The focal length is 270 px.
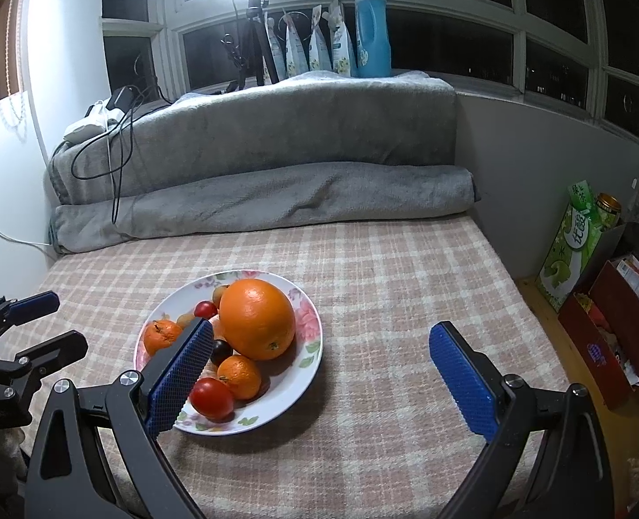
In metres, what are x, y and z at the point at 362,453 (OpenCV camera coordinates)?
(0.031, 0.145, 0.164)

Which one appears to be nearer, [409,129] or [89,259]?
[409,129]

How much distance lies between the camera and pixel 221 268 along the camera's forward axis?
1.130 ft

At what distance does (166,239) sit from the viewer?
0.41 metres

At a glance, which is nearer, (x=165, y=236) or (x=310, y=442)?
(x=310, y=442)

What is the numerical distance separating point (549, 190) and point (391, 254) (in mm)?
420

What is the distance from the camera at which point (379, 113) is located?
0.34 metres

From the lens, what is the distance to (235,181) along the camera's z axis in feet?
1.29

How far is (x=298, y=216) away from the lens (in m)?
0.39

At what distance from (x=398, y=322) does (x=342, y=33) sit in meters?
0.70

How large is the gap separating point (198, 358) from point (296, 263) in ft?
0.81

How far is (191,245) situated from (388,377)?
0.33 m

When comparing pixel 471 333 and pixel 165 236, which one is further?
pixel 165 236

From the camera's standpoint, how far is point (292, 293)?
0.26m

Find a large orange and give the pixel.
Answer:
(258,318)

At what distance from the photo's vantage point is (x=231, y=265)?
1.134ft

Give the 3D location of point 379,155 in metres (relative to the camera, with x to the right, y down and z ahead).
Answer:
(0.092, -0.157, 0.388)

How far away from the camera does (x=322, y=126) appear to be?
0.36 m
